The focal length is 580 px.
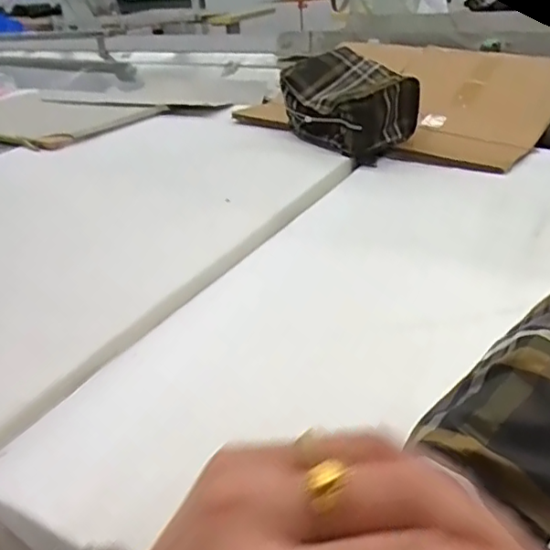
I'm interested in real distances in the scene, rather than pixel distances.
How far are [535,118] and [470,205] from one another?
47.9 cm

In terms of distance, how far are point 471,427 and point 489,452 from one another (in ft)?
0.07

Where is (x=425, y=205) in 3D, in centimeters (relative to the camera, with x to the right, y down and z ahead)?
(22.3, -10.4, 86.9)

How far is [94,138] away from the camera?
4.395 ft

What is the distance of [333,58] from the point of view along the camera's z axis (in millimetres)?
1184

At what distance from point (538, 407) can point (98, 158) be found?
120.2cm

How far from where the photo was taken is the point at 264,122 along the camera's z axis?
139.2 centimetres

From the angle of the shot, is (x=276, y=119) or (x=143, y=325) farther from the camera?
(x=276, y=119)

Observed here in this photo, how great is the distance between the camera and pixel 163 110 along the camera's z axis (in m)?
1.51

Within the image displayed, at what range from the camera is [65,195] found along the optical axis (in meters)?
1.23

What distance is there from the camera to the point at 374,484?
150 millimetres

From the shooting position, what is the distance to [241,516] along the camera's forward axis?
0.15 m

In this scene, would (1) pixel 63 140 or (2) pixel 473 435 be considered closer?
(2) pixel 473 435

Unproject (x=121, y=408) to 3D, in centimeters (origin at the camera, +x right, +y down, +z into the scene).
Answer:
(-14.9, 13.1, 57.0)

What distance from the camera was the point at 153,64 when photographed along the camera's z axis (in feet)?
7.32

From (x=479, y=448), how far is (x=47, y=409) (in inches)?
16.12

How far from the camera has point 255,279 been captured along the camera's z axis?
68.1 cm

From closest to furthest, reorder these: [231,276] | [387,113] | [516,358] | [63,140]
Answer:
1. [516,358]
2. [231,276]
3. [387,113]
4. [63,140]

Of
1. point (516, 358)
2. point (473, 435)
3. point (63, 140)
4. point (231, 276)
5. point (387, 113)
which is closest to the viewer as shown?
point (473, 435)

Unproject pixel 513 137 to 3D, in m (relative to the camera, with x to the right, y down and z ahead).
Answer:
(0.494, -0.284, 1.207)

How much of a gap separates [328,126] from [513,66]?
42.7 centimetres

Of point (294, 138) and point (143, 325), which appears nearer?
point (143, 325)

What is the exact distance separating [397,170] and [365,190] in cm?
12.1
